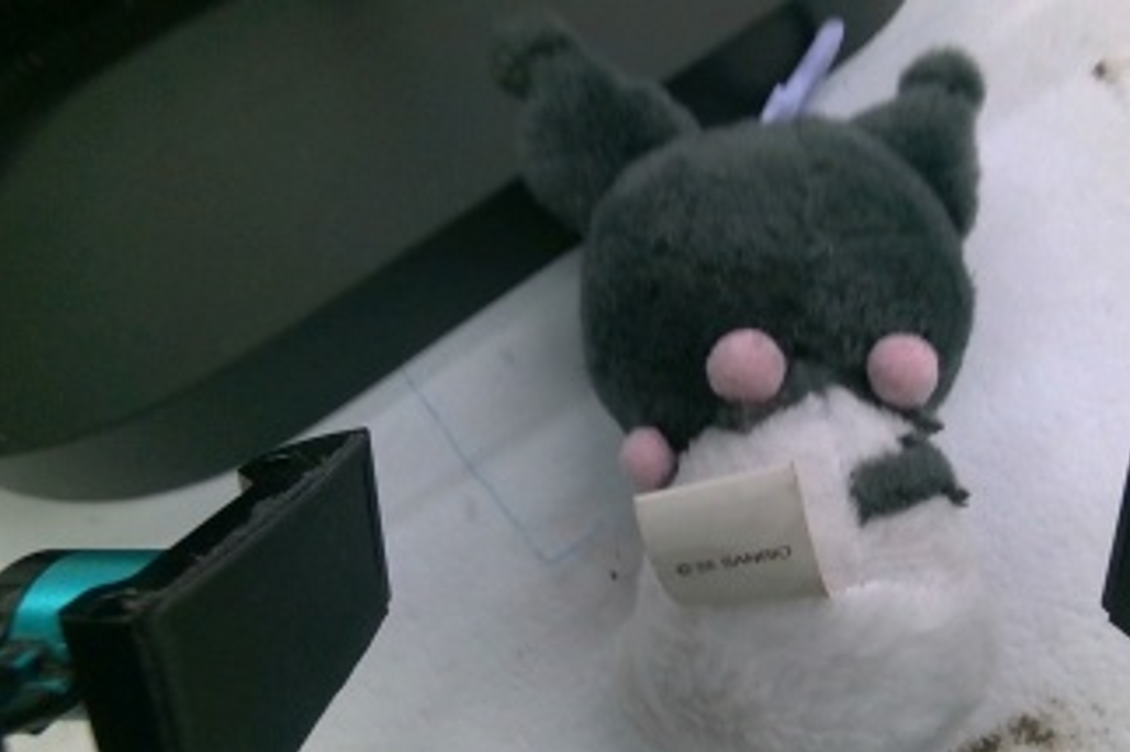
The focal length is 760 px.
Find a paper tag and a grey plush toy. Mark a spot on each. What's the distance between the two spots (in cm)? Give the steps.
Paper tag: pixel (725, 540), depth: about 8.2 cm
Grey plush toy: pixel (774, 271), depth: about 10.4 cm
Difference in the image plane: about 3.4 cm
Depth difference = 10.4 - 8.2 = 2.2 cm
Straight-line distance = sqrt(difference in the image plane^2 + depth difference^2) = sqrt(3.4^2 + 2.2^2) = 4.0 cm
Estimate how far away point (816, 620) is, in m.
0.085
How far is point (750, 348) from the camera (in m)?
0.099
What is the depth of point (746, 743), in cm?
8.9
